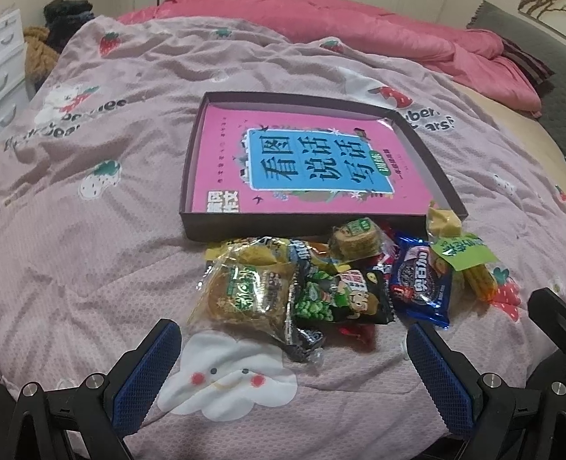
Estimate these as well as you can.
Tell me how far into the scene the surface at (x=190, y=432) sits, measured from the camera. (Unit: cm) 14.1
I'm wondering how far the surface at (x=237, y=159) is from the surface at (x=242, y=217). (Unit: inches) 4.3
